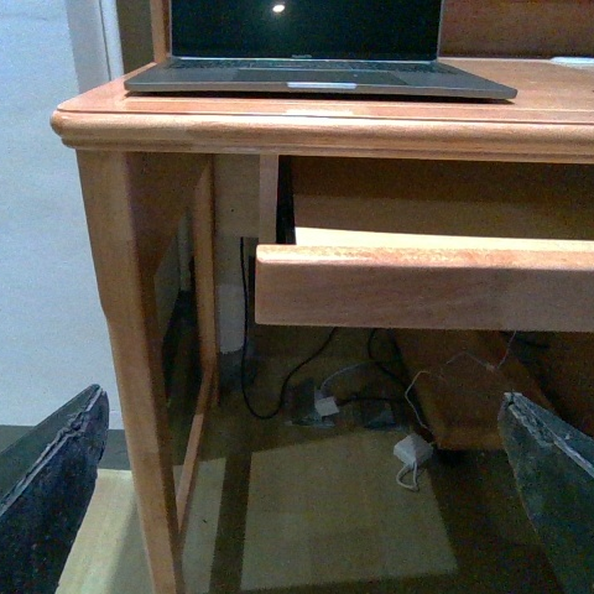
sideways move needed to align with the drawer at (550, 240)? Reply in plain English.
Lining my fingers up with the drawer at (550, 240) takes a sideways move of 19.7cm to the right.
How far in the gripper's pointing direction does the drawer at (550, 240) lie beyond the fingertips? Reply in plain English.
Depth-wise, along the approach, the drawer at (550, 240) lies in front of the fingers by 24.5cm.
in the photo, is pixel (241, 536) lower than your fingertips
Yes.
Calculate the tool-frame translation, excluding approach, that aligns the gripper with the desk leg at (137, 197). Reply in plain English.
The alignment correction needed for the desk leg at (137, 197) in the tool frame is 10.0cm to the left and 4.7cm down.
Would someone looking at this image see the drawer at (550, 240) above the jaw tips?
Yes.
